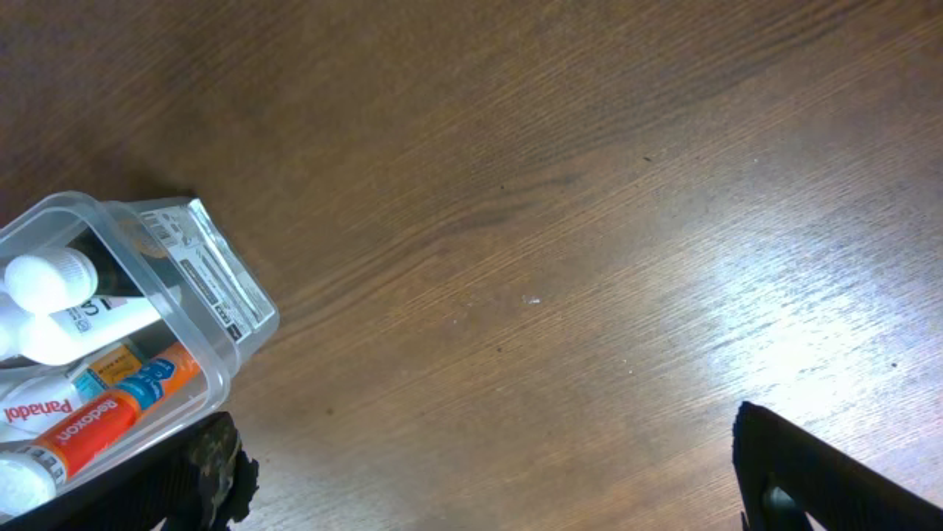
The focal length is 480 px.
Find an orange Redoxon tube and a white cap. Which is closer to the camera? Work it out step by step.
Orange Redoxon tube: at (77, 440), depth ≈ 25.4 cm
White cap: at (50, 275), depth ≈ 22.2 cm
Depths: 22.2 < 25.4
Closer: white cap
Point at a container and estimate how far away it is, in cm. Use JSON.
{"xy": [165, 242], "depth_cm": 26.7}
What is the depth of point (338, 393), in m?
0.361
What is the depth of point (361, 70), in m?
0.299
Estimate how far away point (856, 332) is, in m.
0.318
